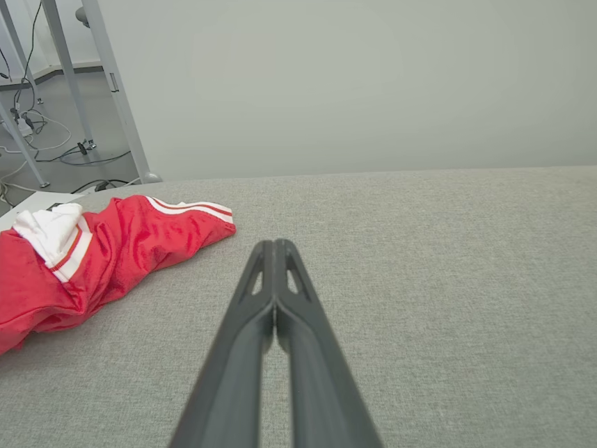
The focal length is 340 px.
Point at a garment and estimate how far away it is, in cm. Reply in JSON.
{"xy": [62, 264], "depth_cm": 25.3}
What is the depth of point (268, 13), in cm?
54.1
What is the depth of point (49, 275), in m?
0.249
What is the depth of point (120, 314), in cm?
28.7
